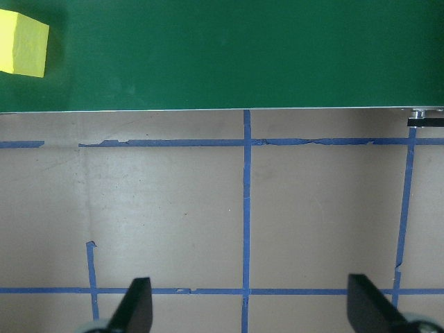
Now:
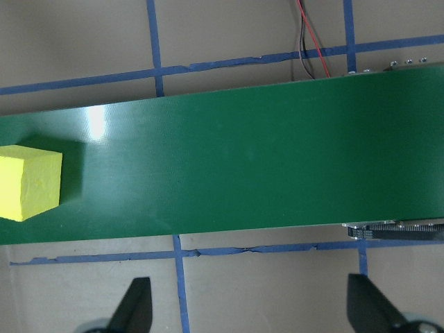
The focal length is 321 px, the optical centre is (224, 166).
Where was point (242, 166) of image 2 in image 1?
[337, 47]
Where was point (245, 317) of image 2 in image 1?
[301, 203]
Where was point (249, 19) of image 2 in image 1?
out of view
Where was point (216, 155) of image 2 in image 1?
[315, 34]
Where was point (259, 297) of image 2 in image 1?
[317, 185]
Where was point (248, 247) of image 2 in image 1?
[313, 139]
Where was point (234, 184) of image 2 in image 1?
[328, 63]
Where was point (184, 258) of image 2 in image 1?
[252, 146]
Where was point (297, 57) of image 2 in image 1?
out of view
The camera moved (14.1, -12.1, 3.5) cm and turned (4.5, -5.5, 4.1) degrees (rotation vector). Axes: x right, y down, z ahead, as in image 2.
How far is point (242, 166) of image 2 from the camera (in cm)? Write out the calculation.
In image 1: (337, 47)
Lens distortion: small
Corrected for the turn = (337, 47) rotated by (-4.5, 5.5, -4.1) degrees = (361, 62)
Shift in x = 361 − 242 = 119 px
Pixels from centre = 361 − 224 = 137 px
Depth = (focal length × move right − pixels from centre × move ahead) / shift = (321 × 14.1 − 137 × 3.5) / 119 = (4526.1 − 479.5) / 119 = 4046.6 / 119 = 34.0 cm
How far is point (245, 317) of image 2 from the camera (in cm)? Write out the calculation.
In image 1: (301, 203)
Lens distortion: small
Corrected for the turn = (301, 203) rotated by (-4.5, 5.5, -4.1) degrees = (339, 223)
Shift in x = 339 − 245 = 94 px
Pixels from centre = 339 − 224 = 115 px
Depth = (focal length × move right − pixels from centre × move ahead) / shift = (321 × 14.1 − 115 × 3.5) / 94 = (4526.1 − 402.5) / 94 = 4123.6 / 94 = 43.9 cm
